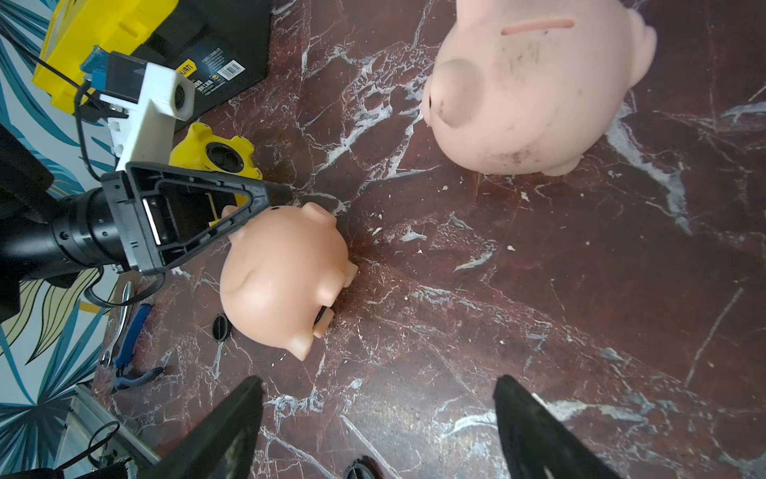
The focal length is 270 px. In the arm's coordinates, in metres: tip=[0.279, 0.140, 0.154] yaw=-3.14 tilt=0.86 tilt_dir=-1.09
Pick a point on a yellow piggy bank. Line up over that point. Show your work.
Yellow piggy bank: at (189, 145)
Where the gripper would land: (461, 349)
Offset right in the image: about -0.270 m
Offset up in the image: about 0.197 m
Image right, in the arm's axes = (cos(yaw), sin(yaw)) = (cos(-3.14), sin(-3.14)) = (-1.000, -0.002)
Image up, in the arm's axes = (-sin(yaw), cos(yaw)) = (0.002, -1.000)
Move = offset right * image right + offset up * image up = -0.270 * (-1.000, -0.002) + 0.197 * (0.002, -1.000) = (0.270, -0.196) m
Goal = tip + move = (0.279, 0.140) + (0.270, -0.196) = (0.549, -0.056) m
Length of the move = sqrt(0.270^2 + (-0.196)^2) = 0.334 m
Lined up already (within 0.02 m)? 0.334 >= 0.02, so no
